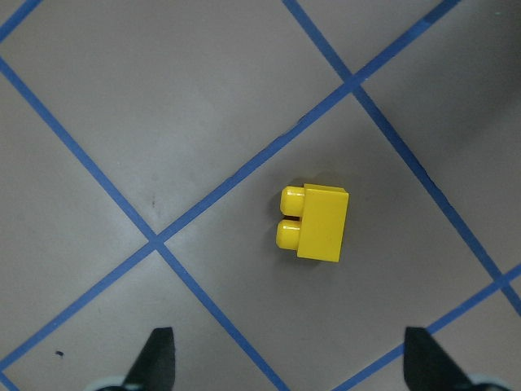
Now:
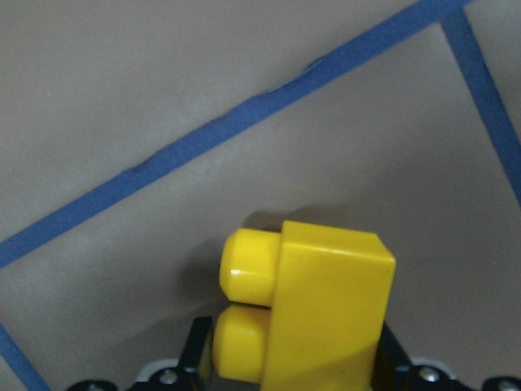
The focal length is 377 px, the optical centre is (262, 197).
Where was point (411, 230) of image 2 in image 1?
[360, 184]
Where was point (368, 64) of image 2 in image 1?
[326, 114]
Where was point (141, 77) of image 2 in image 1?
[228, 137]
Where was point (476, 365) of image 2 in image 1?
[406, 245]
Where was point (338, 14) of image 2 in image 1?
[309, 95]
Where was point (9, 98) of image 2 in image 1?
[171, 155]
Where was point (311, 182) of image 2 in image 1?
[310, 170]
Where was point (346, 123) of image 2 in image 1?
[321, 141]
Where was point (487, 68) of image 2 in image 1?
[379, 106]
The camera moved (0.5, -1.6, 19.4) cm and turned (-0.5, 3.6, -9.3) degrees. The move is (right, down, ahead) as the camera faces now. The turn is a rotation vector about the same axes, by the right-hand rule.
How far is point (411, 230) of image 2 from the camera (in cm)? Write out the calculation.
Match in image 1: (360, 184)
Lens distortion: small
Corrected for the turn = (360, 184) rotated by (0.5, -3.6, 9.3) degrees = (336, 195)
Parallax in x = 336 - 411 = -75 px
Pixels from centre = 336 - 262 = 74 px
Depth = (focal length · move right - pixels from centre · move ahead) / parallax = (377 · 0.5 - 74 · 19.4) / (-75) = (188.5 - 1435.6) / (-75) = -1247.1 / (-75) = 16.6 cm
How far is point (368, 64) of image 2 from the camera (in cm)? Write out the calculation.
Match in image 1: (326, 114)
Lens distortion: small
Corrected for the turn = (326, 114) rotated by (0.5, -3.6, 9.3) degrees = (315, 121)
Parallax in y = 121 - 64 = 57 px
Pixels from centre = 121 - 197 = -76 px
Depth = (focal length · move down - pixels from centre · move ahead) / parallax = (377 · (-1.6) - (-76) · 19.4) / 57 = (-603.2 - (-1474.4)) / 57 = 871.2 / 57 = 15.3 cm
